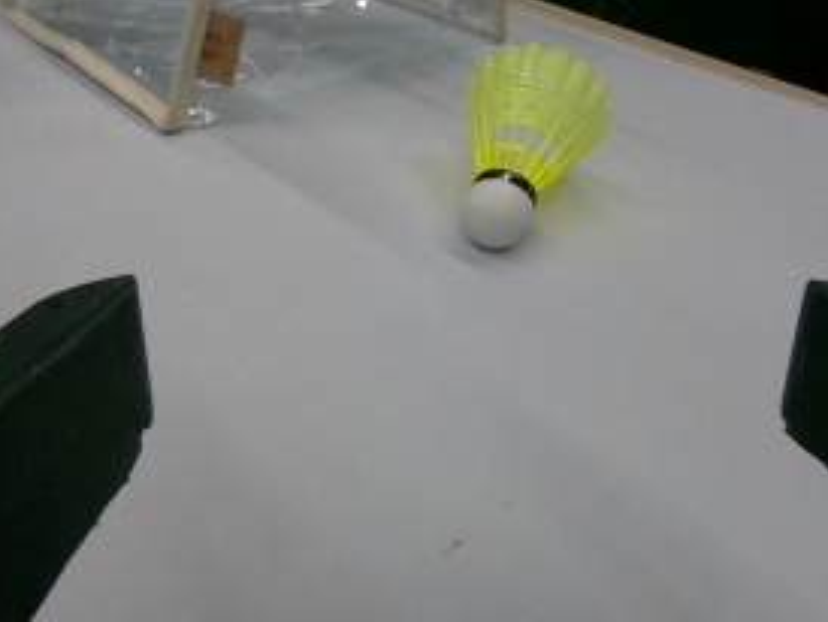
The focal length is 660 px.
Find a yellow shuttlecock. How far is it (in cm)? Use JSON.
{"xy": [536, 92], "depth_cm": 26.4}
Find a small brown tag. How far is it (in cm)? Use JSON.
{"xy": [222, 40], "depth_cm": 30.3}
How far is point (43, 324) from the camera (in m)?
0.071
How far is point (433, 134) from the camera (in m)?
0.333
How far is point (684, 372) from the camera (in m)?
0.213
